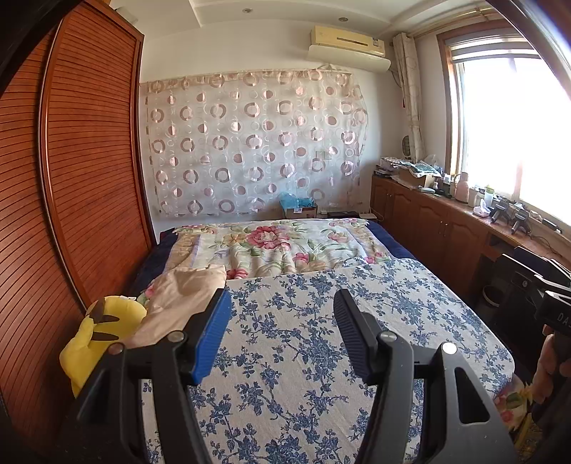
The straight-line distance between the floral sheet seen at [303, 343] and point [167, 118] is 7 feet.
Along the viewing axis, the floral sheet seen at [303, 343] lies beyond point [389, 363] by 1 foot.
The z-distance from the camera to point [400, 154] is 7 feet.
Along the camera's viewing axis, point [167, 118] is 5 feet out.
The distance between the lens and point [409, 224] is 6 feet.
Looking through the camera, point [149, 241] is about 4 feet away.
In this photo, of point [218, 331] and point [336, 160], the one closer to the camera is point [218, 331].
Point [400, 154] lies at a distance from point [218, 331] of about 9 feet.
